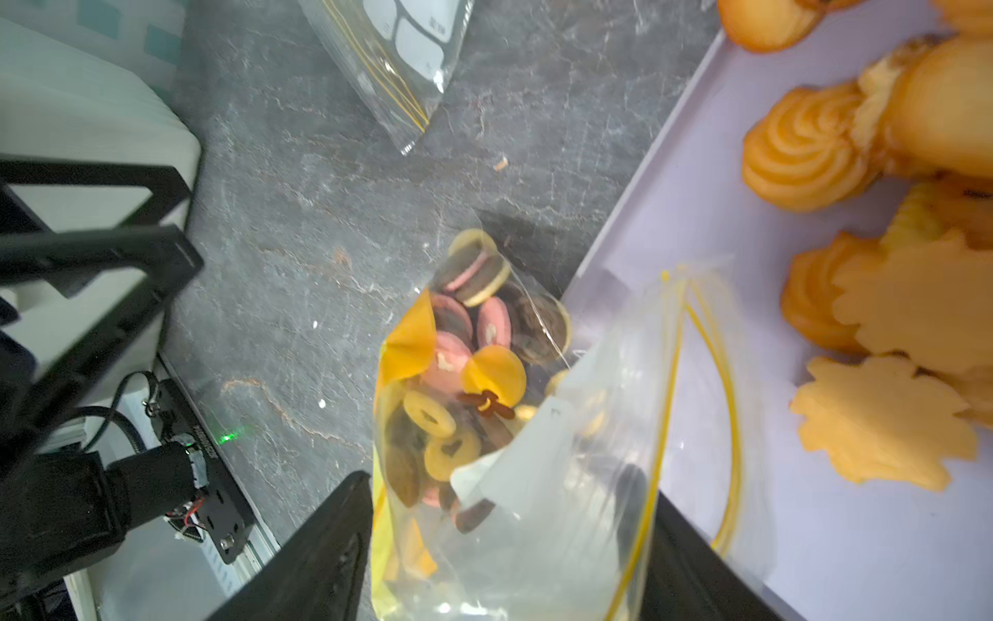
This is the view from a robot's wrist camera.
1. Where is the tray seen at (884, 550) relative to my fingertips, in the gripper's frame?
It's 148 mm right, 48 mm down and 16 mm forward.
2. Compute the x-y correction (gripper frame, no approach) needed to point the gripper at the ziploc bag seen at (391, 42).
Shift 56 mm left and 121 mm up.
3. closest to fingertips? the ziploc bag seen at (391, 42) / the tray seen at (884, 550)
The closer one is the tray.
